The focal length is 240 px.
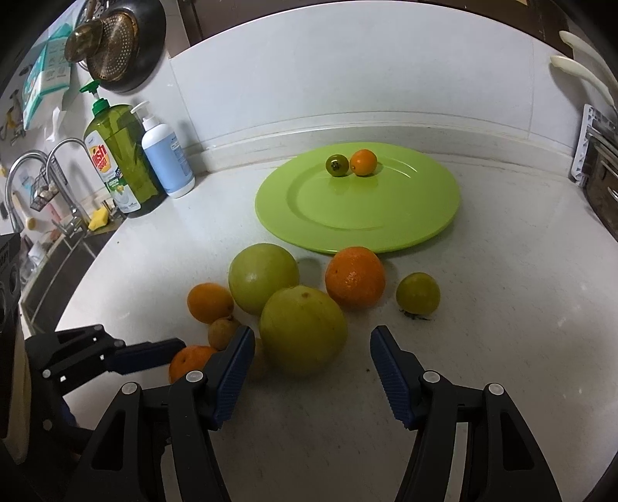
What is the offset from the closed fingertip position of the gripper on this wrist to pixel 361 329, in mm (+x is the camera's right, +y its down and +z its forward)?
(32, 6, 25)

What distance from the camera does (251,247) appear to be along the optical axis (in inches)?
6.21

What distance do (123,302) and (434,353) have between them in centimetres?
31.5

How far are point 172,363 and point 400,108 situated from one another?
1.304ft

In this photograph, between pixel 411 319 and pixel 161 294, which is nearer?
pixel 411 319

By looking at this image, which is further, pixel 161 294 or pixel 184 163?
pixel 184 163

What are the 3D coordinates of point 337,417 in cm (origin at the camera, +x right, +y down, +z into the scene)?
(1.5, 8.8, 11.9)

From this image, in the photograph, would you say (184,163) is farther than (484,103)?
Yes

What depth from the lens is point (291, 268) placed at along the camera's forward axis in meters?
0.155

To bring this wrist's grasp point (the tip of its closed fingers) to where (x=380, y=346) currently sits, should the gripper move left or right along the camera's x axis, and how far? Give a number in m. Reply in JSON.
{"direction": "right", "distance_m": 0.030}

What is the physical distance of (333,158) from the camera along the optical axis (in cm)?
26.5

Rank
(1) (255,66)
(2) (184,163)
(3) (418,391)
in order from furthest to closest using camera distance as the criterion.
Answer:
(2) (184,163) → (1) (255,66) → (3) (418,391)

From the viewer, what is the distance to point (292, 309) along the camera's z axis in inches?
4.63

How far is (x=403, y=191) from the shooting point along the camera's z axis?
0.237 m

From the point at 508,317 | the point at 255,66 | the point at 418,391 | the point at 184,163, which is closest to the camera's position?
the point at 418,391

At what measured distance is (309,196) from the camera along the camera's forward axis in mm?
262

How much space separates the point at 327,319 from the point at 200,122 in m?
0.417

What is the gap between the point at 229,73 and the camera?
0.267m

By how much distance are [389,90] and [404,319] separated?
312 mm

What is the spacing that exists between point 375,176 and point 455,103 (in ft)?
0.631

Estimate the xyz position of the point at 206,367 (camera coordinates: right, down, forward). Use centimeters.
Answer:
(-4.3, 4.1, 8.4)

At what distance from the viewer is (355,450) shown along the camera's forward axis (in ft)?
0.337

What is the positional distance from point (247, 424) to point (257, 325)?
0.238 ft

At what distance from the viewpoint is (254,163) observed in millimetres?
379

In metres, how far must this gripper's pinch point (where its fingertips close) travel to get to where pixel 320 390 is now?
0.040

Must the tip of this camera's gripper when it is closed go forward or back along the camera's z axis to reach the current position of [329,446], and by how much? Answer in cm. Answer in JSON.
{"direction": "back", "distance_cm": 2.2}

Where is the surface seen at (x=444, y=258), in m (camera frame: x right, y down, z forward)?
(0.111, -0.006, 0.178)
